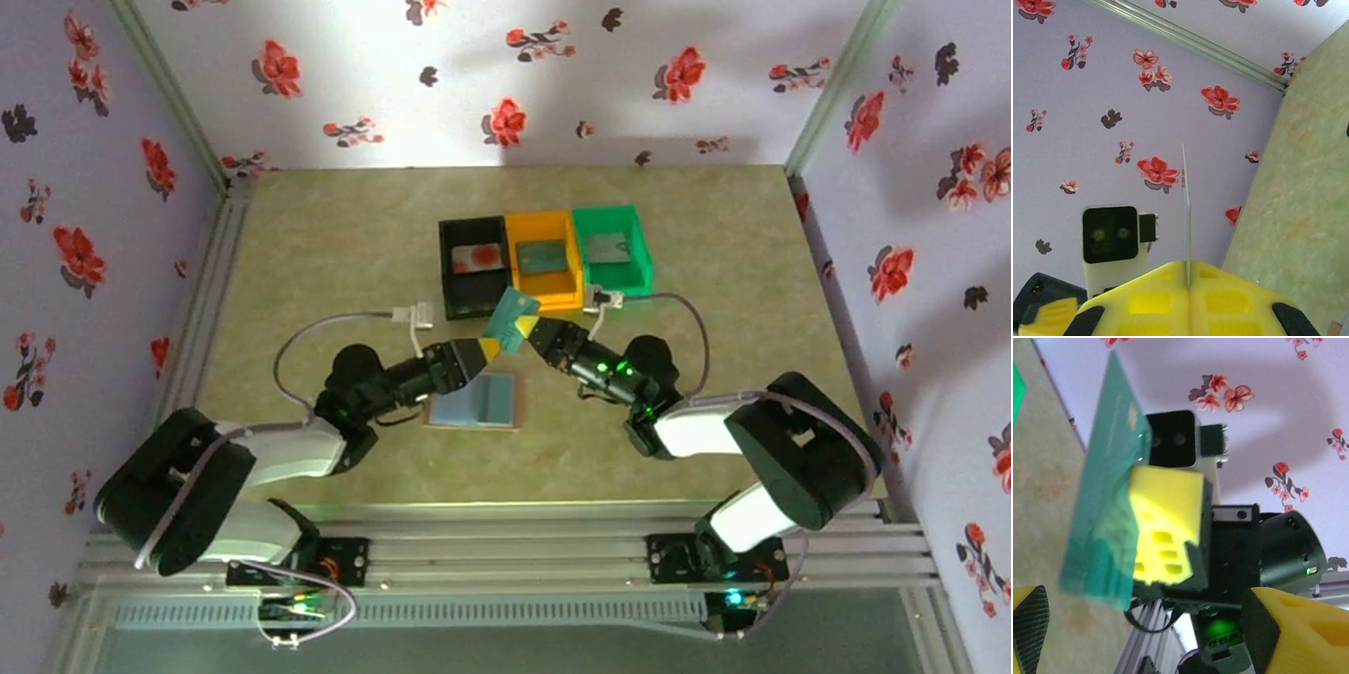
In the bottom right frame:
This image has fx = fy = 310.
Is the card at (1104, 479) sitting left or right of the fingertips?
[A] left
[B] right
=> [A]
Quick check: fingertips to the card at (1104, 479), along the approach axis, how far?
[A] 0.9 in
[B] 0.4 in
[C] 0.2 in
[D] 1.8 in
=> [A]
